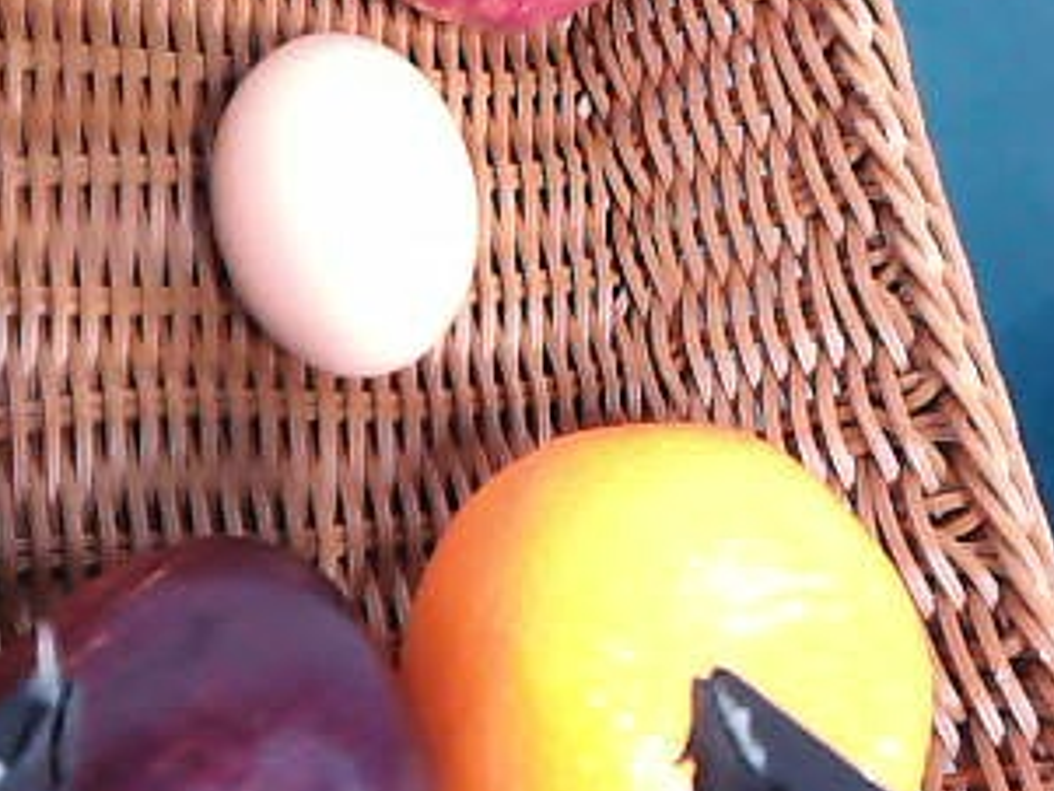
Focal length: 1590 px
Planning a pinch grasp on the egg at <341, 197>: how wide is it?
A. 4.4 centimeters
B. 26.9 centimeters
C. 8.1 centimeters
D. 14.7 centimeters
A. 4.4 centimeters

